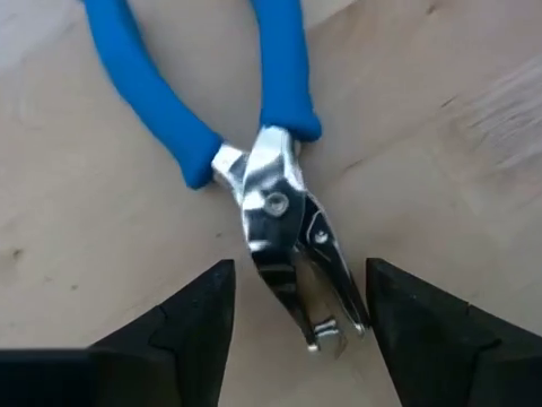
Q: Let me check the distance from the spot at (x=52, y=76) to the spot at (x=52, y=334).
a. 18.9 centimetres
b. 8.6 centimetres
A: b
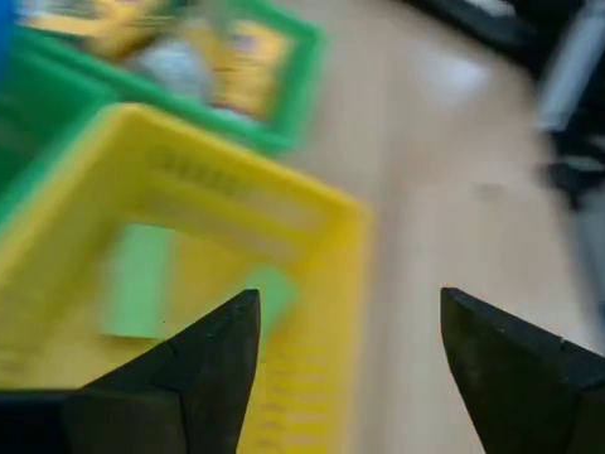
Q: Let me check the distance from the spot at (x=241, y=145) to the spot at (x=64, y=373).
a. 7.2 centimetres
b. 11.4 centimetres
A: b
